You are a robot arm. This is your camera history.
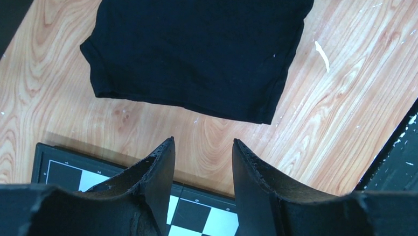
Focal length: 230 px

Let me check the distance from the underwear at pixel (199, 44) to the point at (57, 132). 7.2 inches
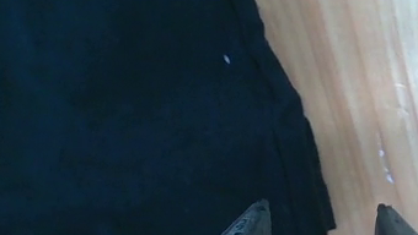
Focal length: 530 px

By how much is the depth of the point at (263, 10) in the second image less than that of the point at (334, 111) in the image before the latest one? 2.5 inches
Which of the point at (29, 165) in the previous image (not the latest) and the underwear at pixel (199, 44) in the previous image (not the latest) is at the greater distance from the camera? the point at (29, 165) in the previous image (not the latest)
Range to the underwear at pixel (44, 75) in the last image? 8.0 inches
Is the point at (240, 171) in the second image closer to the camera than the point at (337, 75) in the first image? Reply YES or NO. YES
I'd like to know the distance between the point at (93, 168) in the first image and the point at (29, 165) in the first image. 3.5 inches
